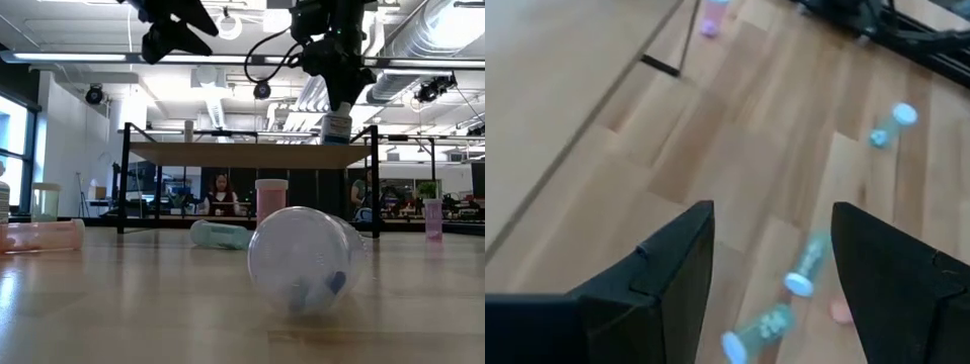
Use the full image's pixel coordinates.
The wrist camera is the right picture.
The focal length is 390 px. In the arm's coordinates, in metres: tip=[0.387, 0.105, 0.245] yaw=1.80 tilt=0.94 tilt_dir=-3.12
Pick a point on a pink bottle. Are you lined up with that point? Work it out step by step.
Pink bottle: pixel (717, 8)
Spot straight below the gripper: (674, 334)
Error right in the picture ≈ 0.009 m
Error up in the picture ≈ 0.352 m
Picture right, in the arm's axes = (cos(yaw), sin(yaw)) = (cos(1.80), sin(1.80)) = (-0.227, 0.974)
Picture up, in the arm's axes = (-sin(yaw), cos(yaw)) = (-0.974, -0.227)
Move = error right × picture right + error up × picture up = 0.009 × (-0.227, 0.974) + 0.352 × (-0.974, -0.227) = (-0.345, -0.071) m
Goal = tip + move = (0.387, 0.105) + (-0.345, -0.071) = (0.042, 0.034) m
Distance to move = √((-0.345)² + (-0.071)²) = 0.352 m
Lined up (within 0.02 m)? 0.352 ≥ 0.02, so no
